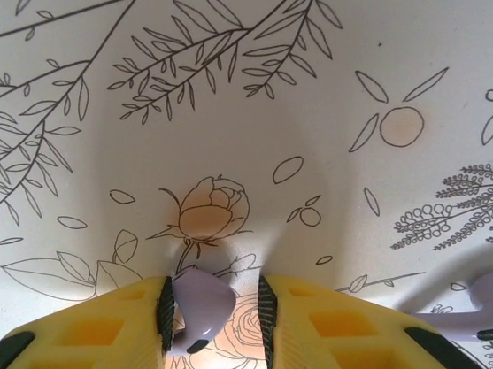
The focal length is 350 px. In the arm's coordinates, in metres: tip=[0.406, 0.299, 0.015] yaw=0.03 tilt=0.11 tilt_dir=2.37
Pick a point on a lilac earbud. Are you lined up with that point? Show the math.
Lilac earbud: at (204, 298)
Where the gripper would land: (216, 290)
Error right in the image ~ -0.002 m
Error up in the image ~ 0.002 m
Image right, in the arm's axes = (cos(yaw), sin(yaw)) = (cos(0.03), sin(0.03)) = (1.000, 0.030)
Image up, in the arm's axes = (-sin(yaw), cos(yaw)) = (-0.030, 1.000)
Move = error right * image right + error up * image up = -0.002 * (1.000, 0.030) + 0.002 * (-0.030, 1.000) = (-0.002, 0.002) m
New position = tip + move = (0.406, 0.299) + (-0.002, 0.002) = (0.404, 0.301) m
Distance to move = sqrt((-0.002)**2 + 0.002**2) = 0.003 m
Lined up (within 0.02 m)? 0.003 < 0.02, so yes
